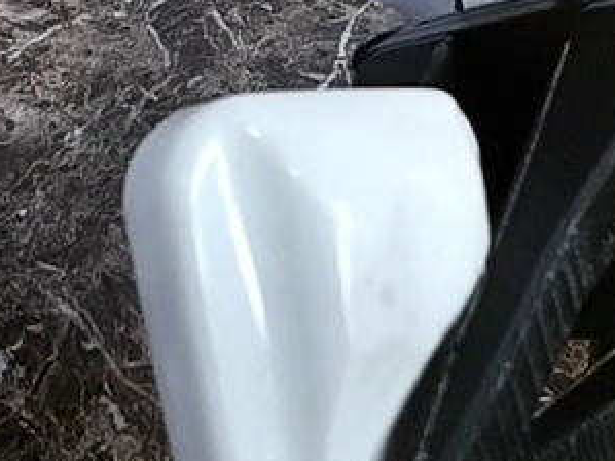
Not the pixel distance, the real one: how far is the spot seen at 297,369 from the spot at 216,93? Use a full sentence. The actual distance between the spot seen at 297,369 and the spot at 216,93 is close to 0.346 m.
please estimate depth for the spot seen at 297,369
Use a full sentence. In camera coordinates, the spot seen at 297,369 has a depth of 0.066 m.
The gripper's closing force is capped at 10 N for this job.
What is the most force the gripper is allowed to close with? The gripper may close with at most 10 N of force.
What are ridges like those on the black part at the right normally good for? Ridges like those normally help a surface grip things without slipping.
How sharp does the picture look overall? The picture looks rather soft and slightly blurry, without crisp fine detail.
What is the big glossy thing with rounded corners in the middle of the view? It is a smooth, shiny white object that looks like a molded piece, but exactly what it is isn't clear.
